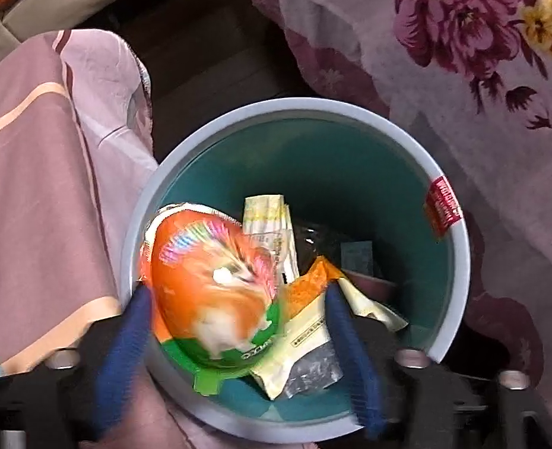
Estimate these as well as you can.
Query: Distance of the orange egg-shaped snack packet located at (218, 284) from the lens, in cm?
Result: about 10.9 cm
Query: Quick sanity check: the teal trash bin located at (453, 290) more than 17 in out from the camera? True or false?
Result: false
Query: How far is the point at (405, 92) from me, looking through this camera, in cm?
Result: about 30.7 cm
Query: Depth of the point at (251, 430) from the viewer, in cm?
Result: about 19.6 cm
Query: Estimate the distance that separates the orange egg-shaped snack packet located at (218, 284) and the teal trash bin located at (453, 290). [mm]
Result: about 155 mm
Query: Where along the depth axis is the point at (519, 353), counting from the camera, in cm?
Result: about 36.3 cm
